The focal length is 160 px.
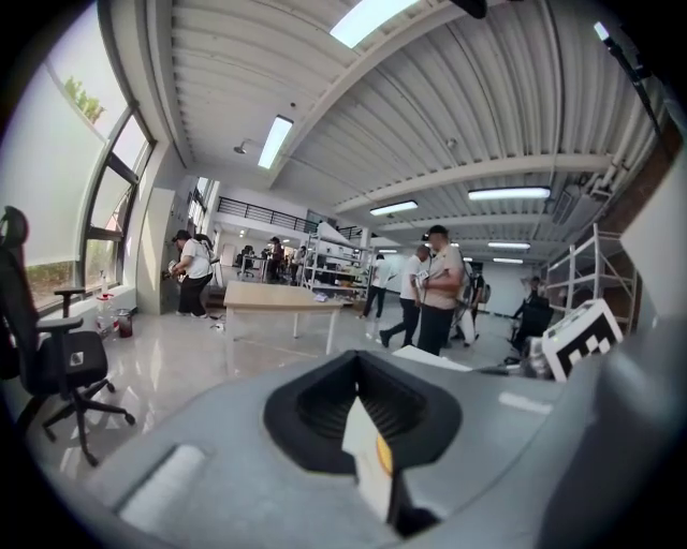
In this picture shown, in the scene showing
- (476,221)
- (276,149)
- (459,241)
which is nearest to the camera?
(276,149)

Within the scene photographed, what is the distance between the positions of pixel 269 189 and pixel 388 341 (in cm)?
372.0

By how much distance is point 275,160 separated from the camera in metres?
2.13

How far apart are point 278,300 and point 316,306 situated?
0.30 meters

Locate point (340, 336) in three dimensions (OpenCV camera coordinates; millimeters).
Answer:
(-126, 906, 2262)

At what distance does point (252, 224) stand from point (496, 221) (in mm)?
6083

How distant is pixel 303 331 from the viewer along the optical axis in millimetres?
2212

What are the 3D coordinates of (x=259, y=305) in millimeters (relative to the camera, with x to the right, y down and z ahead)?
(-607, 209, 995)

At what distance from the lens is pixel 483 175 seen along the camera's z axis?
152.2cm

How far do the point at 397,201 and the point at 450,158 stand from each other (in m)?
1.57

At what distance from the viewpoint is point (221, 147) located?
176.8cm

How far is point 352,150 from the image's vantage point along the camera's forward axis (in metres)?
1.92

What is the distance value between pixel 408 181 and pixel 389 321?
8.927 ft

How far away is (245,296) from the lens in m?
1.08

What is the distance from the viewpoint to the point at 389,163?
6.810 feet

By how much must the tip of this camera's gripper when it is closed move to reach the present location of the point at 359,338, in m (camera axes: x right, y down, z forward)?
(0.134, 0.900, 2.184)

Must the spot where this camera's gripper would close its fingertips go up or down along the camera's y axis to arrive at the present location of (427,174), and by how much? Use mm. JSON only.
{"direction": "up", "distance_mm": 1590}

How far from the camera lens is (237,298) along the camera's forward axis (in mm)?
996

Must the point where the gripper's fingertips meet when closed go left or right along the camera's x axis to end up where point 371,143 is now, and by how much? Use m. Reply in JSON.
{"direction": "right", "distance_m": 0.277}

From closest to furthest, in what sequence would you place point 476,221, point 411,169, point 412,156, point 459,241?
point 412,156, point 411,169, point 476,221, point 459,241

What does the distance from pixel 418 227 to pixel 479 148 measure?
106.27 inches

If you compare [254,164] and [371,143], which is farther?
[254,164]

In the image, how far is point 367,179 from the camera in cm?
261.4

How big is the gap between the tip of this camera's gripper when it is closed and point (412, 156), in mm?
2512

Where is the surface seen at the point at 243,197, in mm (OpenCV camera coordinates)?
(-3108, -2240, 3968)

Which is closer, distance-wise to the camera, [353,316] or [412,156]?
[412,156]

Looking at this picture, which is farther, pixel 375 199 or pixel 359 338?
pixel 375 199
